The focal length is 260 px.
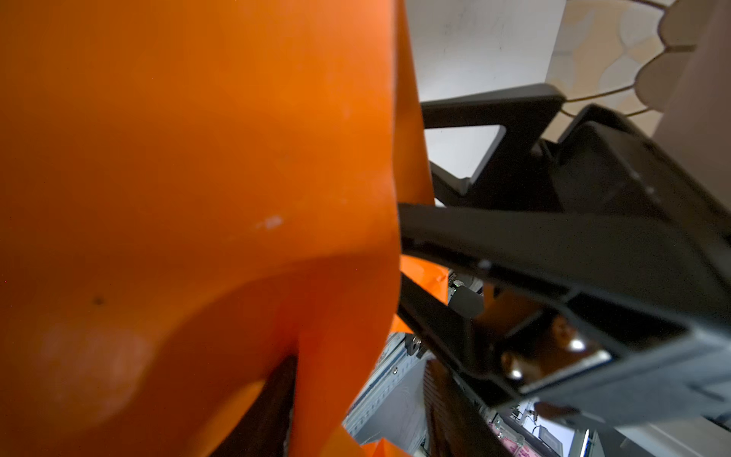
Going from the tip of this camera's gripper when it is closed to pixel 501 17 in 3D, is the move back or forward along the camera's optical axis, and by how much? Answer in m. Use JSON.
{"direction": "forward", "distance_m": 0.159}

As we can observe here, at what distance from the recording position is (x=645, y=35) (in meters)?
0.368

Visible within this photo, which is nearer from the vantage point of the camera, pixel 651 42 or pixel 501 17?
pixel 501 17

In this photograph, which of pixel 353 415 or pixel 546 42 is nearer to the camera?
pixel 353 415

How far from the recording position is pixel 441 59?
0.689 feet

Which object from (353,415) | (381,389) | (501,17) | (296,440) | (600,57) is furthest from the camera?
(600,57)

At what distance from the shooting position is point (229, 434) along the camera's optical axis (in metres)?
0.061

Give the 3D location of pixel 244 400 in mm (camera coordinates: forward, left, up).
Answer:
(84, 40, -53)

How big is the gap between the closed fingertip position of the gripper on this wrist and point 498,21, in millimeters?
320

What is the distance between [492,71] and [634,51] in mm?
301

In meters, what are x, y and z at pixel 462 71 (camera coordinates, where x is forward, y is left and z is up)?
(0.237, -0.091, 0.137)

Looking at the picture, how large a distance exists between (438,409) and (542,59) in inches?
18.55

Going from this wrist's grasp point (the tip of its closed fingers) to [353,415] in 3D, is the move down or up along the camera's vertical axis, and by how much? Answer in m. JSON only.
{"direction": "down", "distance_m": 0.168}

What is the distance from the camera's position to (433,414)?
0.082m

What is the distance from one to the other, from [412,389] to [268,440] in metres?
0.468

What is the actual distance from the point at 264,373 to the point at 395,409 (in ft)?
1.410

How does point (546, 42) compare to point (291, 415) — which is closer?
point (291, 415)

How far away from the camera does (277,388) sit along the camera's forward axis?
0.076 metres

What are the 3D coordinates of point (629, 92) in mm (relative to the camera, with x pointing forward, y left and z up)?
(400, -418, 199)

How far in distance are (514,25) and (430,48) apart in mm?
159

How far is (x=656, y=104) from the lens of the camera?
1.261 ft

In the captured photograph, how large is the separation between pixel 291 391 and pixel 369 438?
15.87 inches

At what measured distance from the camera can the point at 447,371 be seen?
3.31 inches

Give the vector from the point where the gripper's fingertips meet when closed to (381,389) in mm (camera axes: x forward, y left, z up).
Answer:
(262, -24, -161)

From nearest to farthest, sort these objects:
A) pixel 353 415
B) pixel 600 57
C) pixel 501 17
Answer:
pixel 501 17, pixel 353 415, pixel 600 57

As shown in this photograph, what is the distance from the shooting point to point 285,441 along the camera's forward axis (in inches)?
3.05

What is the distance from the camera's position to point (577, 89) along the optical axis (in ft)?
1.448
